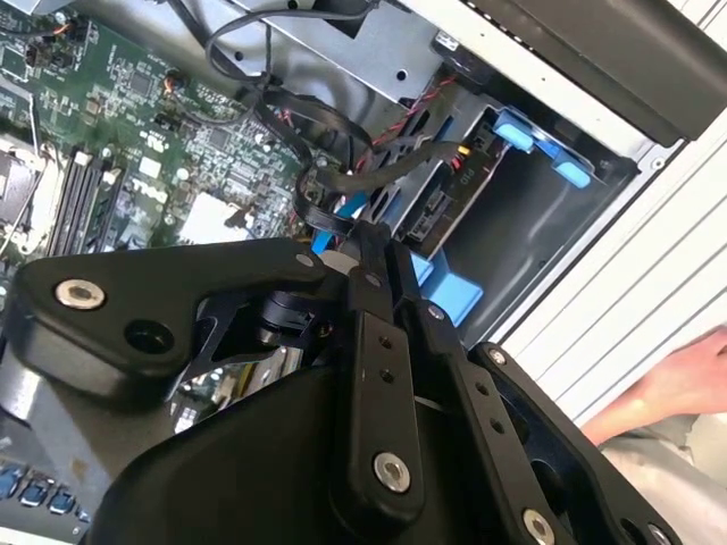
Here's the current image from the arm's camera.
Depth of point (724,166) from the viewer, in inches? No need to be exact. 14
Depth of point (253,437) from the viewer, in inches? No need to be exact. 3
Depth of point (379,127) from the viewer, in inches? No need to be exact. 13
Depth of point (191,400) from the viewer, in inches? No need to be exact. 17
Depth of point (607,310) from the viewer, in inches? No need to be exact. 17
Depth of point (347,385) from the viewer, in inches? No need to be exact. 3
